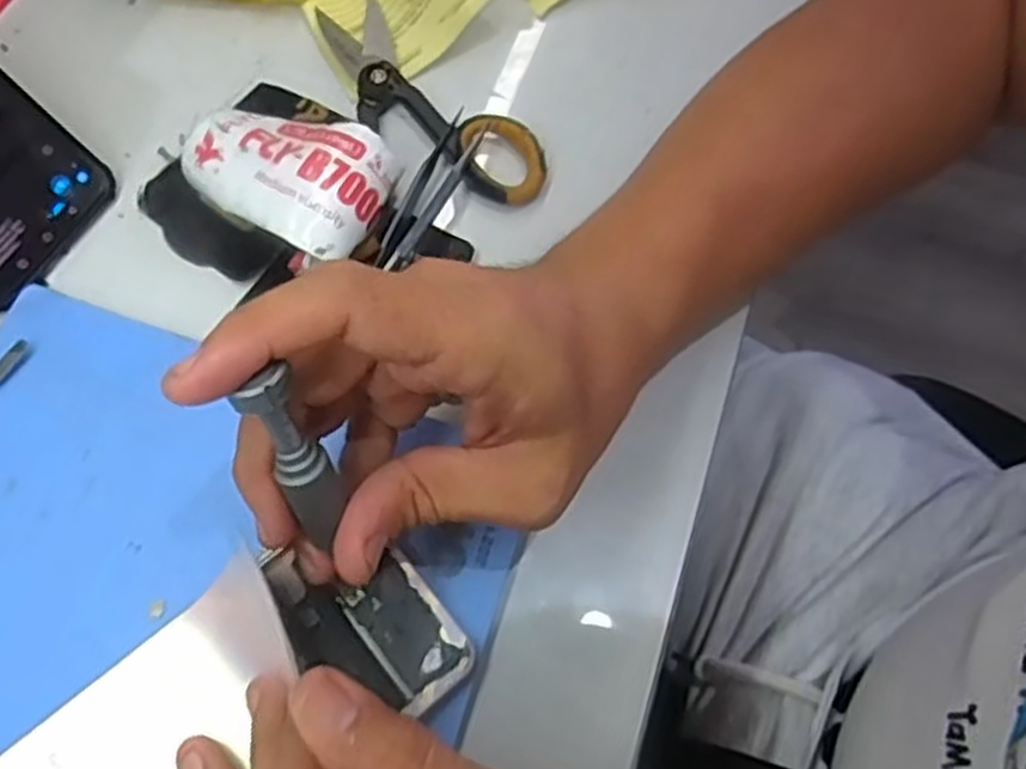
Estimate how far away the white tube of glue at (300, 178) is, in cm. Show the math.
Opposite edges: (182, 175), (395, 175)
True size ≈ 9.0 cm
Apparent size = 395 - 182 = 213 px
Focal length ≈ 890 px
Depth = focal length × true size / apparent size = 890 × 9.0 / 213 = 37.6 cm
